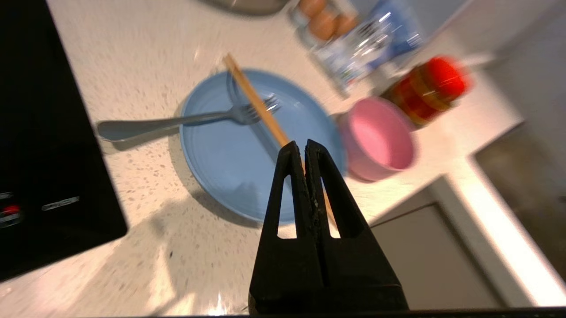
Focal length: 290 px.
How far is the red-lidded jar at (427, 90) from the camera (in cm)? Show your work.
True span ~ 8.1 cm
Endpoints: (411, 69), (444, 111)
Span in the image = sqrt((444 - 411)**2 + (111 - 69)**2) = 53 px
Depth = focal length * true span / span in the image = 290 * 8.1 / 53 = 44.3 cm
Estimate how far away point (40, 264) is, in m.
0.215
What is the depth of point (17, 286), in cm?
20.6
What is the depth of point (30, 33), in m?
0.294
